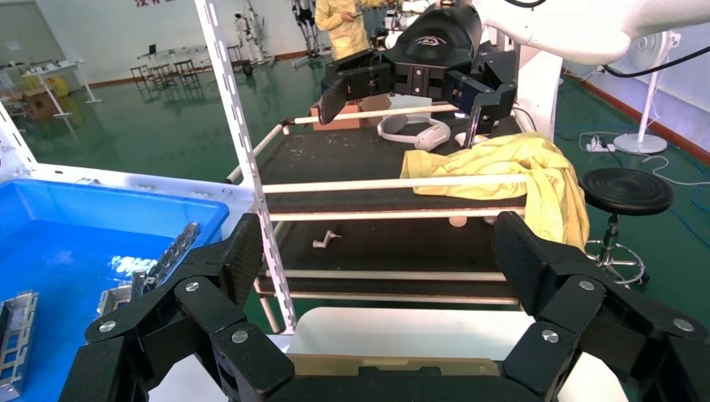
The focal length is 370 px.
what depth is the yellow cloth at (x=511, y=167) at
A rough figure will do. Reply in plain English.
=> Measured from the camera, the yellow cloth at (x=511, y=167) is 109 cm away.
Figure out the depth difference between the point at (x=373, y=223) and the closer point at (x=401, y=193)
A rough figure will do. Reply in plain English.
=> How much farther the point at (x=373, y=223) is than the point at (x=401, y=193) from the camera: 52 cm.
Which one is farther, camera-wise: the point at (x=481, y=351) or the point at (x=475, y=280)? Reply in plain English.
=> Of the point at (x=481, y=351) and the point at (x=475, y=280), the one sitting further away is the point at (x=475, y=280).
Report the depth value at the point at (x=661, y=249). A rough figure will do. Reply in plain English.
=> The range from the camera to the point at (x=661, y=249) is 206 cm.
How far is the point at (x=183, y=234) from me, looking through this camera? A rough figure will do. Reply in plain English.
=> From the lens, the point at (x=183, y=234) is about 52 cm away.
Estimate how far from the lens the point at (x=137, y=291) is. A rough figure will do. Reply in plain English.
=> The point at (x=137, y=291) sits 44 cm from the camera.
